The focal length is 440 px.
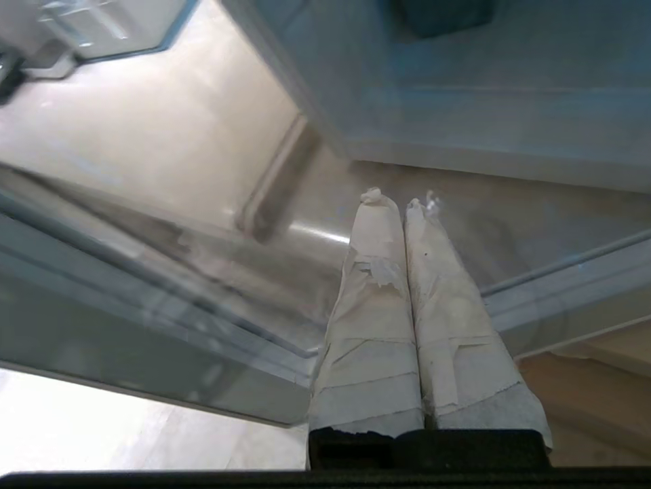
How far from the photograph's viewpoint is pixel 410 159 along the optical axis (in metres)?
0.426

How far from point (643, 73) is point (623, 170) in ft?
0.272

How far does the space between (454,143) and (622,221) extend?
0.485ft

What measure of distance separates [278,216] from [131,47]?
0.679 meters

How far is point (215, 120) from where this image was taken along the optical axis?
2.336 feet

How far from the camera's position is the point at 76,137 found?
3.214 feet

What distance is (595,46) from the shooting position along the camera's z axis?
34.4 cm

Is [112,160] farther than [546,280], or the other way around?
[112,160]

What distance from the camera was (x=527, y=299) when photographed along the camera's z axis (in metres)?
0.340

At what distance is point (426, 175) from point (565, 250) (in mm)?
153

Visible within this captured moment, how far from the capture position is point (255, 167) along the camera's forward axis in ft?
1.954

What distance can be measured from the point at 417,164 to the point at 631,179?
0.184 m

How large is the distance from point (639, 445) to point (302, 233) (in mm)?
628

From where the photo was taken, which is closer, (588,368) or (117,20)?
(588,368)

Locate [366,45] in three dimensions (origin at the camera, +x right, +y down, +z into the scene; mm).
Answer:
(43, -206, 455)

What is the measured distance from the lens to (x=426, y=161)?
0.415m

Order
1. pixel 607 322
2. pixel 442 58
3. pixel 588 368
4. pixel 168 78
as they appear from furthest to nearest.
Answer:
pixel 168 78 → pixel 588 368 → pixel 442 58 → pixel 607 322

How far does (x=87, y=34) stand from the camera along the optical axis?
1.035 metres

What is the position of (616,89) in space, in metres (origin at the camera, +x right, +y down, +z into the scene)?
(0.223, -0.118, 0.318)

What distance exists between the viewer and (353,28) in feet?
1.434

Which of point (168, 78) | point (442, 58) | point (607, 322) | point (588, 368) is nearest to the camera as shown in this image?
point (607, 322)

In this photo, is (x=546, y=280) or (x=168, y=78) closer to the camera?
(x=546, y=280)

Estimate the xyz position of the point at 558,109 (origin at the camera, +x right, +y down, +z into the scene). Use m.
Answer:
(0.187, -0.109, 0.338)
